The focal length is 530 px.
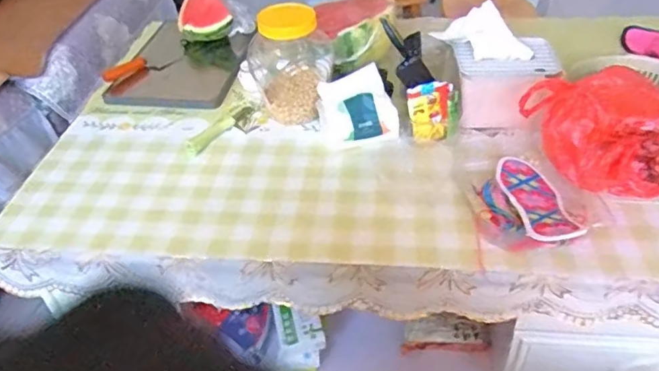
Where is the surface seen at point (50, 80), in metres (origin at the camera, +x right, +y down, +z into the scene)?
(-0.739, -0.278, 1.402)

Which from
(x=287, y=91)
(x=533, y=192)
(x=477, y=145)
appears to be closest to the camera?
(x=533, y=192)

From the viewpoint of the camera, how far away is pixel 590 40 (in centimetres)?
109.2

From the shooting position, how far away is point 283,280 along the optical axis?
0.750 metres

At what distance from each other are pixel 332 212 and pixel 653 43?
2.575 feet

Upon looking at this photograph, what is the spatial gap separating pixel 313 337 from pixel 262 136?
15.00 inches

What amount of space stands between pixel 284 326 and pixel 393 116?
1.415 feet

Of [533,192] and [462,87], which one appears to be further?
[462,87]

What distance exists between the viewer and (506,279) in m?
0.702

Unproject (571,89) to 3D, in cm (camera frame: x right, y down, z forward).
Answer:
(32.9, -13.1, 72.8)

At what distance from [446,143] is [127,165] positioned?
0.546 meters

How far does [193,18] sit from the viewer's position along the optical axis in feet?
3.874

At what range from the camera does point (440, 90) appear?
2.912 feet

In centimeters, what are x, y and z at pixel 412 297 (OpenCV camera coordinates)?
(11.6, 15.5, 74.1)

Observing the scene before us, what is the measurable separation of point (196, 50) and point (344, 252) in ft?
2.380

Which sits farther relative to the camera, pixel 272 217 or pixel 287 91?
pixel 287 91

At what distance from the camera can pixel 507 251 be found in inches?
27.95

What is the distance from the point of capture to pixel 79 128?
102.7 cm

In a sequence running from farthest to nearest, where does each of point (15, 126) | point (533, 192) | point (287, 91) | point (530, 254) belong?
point (15, 126)
point (287, 91)
point (533, 192)
point (530, 254)

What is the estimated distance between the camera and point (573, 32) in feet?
3.710

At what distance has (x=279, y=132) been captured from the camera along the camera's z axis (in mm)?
964

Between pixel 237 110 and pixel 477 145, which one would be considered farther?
pixel 237 110

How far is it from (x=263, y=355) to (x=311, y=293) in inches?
13.13
